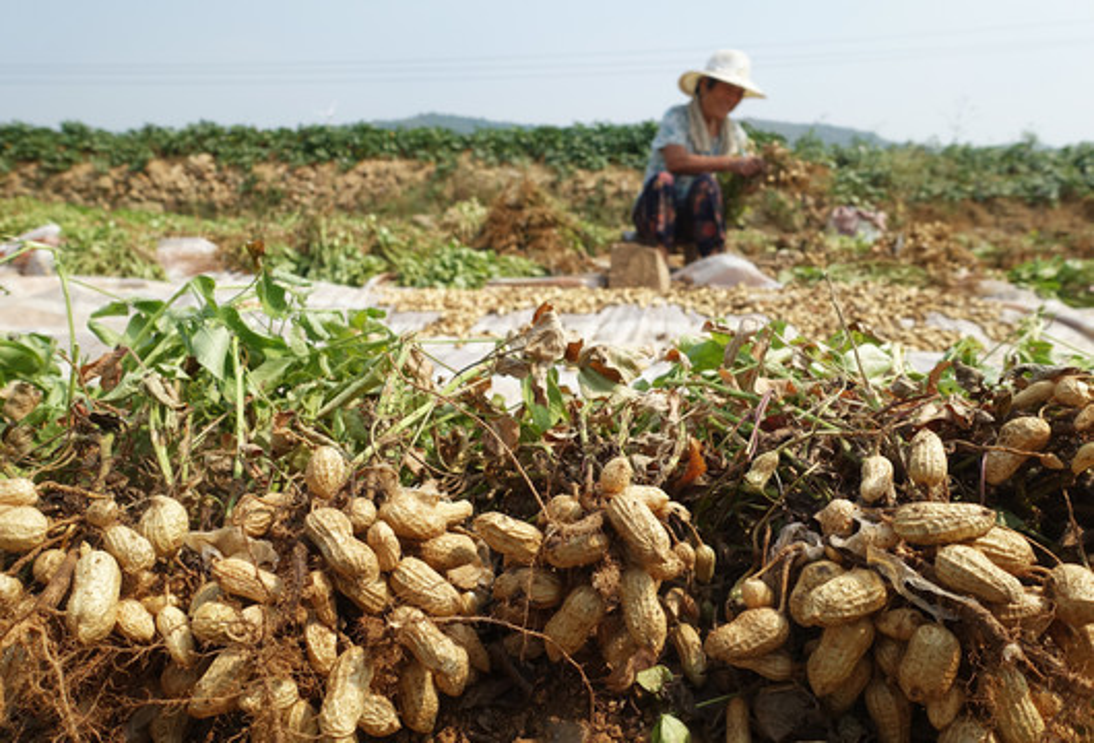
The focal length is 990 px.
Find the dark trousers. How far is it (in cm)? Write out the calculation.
Pixel: (682, 215)
Edge pixels: (634, 207), (723, 221)
Span in the image = sqrt((723 - 634)^2 + (221 - 207)^2) = 90 px
Actual span ≈ 44.0 cm
Depth = focal length * actual span / span in the image = 990 * 44.0 / 90 = 484.0 cm
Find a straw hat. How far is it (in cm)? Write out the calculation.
Pixel: (725, 73)
Edge pixels: (680, 77), (750, 73)
Span in the image = sqrt((750 - 680)^2 + (77 - 73)^2) = 70 px
Actual span ≈ 33.2 cm
Depth = focal length * actual span / span in the image = 990 * 33.2 / 70 = 469.5 cm
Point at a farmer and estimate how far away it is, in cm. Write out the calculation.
Pixel: (696, 159)
Edge pixels: (665, 256), (733, 50)
Span in the image = sqrt((733 - 665)^2 + (256 - 50)^2) = 217 px
Actual span ≈ 105.4 cm
Depth = focal length * actual span / span in the image = 990 * 105.4 / 217 = 480.9 cm
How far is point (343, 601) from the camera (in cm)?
184.4
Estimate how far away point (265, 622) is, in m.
1.774
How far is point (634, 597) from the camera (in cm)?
180.9
